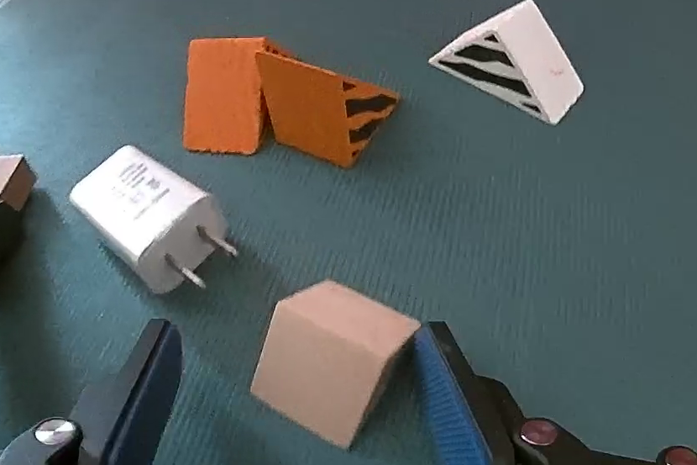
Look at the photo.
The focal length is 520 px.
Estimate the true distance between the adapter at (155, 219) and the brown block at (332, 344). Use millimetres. 59 mm.
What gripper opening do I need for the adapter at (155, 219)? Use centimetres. 2.8 cm.
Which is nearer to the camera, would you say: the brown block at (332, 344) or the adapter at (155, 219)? The brown block.
